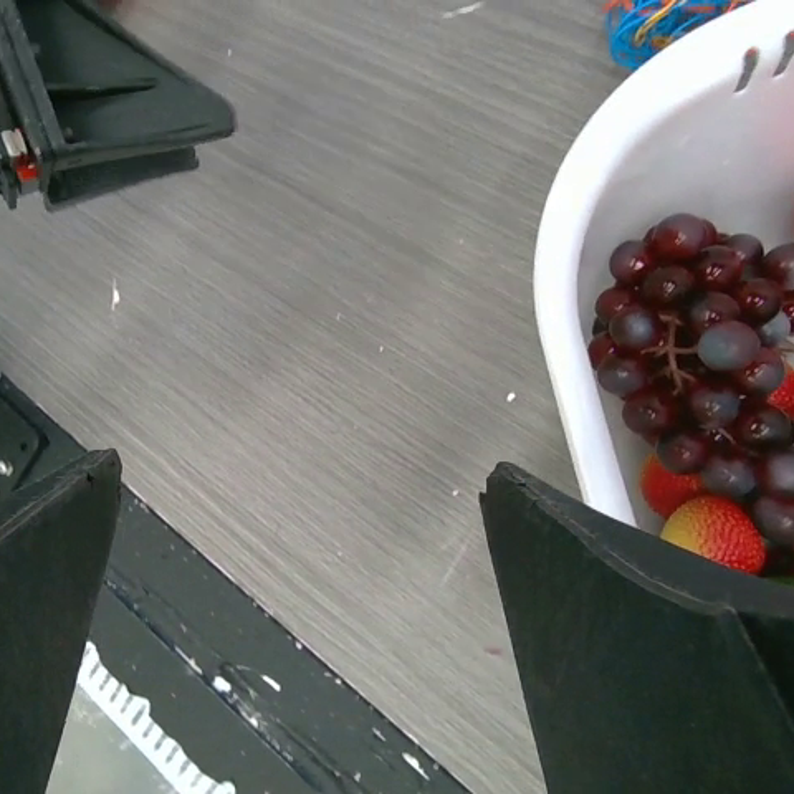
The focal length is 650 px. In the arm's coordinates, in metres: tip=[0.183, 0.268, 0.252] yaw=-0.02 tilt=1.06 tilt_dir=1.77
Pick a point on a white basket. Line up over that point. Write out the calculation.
White basket: pixel (680, 141)
Where the gripper would land: (453, 485)
Error right in the picture ~ 0.104 m
Error up in the picture ~ 0.126 m
Picture right, in the arm's axes = (cos(yaw), sin(yaw)) = (cos(-0.02), sin(-0.02)) = (1.000, -0.020)
Picture up, in the arm's axes = (-sin(yaw), cos(yaw)) = (0.020, 1.000)
Move = error right * picture right + error up * picture up = 0.104 * (1.000, -0.020) + 0.126 * (0.020, 1.000) = (0.107, 0.124) m
Goal = tip + move = (0.183, 0.268) + (0.107, 0.124) = (0.290, 0.392) m
Length of the move = sqrt(0.107**2 + 0.124**2) = 0.164 m
Lined up to begin with (within 0.02 m)? 0.164 >= 0.02, so no
